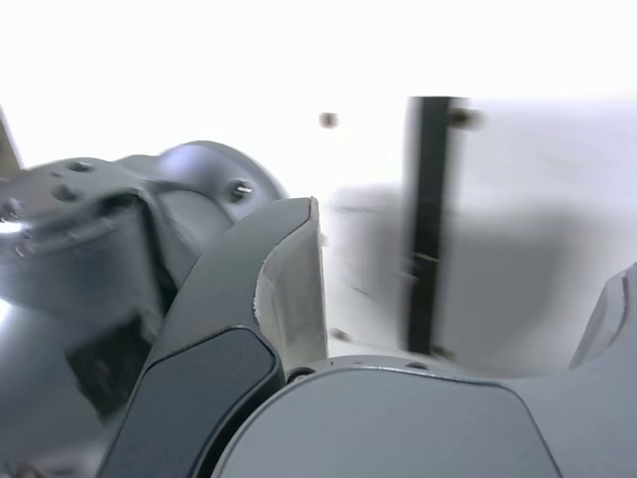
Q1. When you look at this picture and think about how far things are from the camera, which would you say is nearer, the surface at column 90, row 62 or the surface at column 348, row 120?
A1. surface at column 348, row 120

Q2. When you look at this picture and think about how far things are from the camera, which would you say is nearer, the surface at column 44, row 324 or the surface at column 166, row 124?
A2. surface at column 44, row 324

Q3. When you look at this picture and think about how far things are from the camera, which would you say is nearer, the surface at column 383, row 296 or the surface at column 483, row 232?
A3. surface at column 483, row 232

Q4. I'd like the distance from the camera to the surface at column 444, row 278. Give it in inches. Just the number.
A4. 8.4

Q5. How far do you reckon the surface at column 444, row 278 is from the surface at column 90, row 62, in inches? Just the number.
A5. 9.5

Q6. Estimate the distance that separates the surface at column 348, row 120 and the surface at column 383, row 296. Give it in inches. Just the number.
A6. 4.1

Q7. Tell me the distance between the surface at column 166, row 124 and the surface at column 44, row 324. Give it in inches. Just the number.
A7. 5.5

